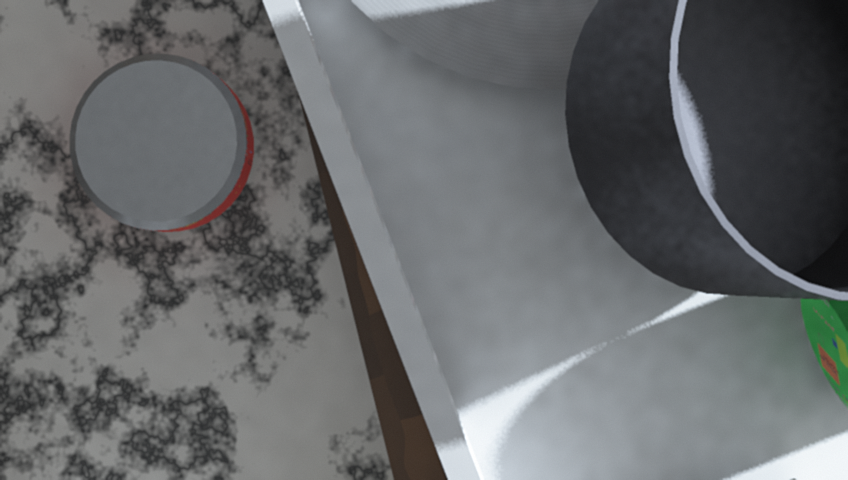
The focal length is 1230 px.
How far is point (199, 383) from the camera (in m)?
0.618
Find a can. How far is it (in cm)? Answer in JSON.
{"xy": [161, 143], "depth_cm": 58.5}
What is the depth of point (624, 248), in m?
0.548
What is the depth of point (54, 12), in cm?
62.2
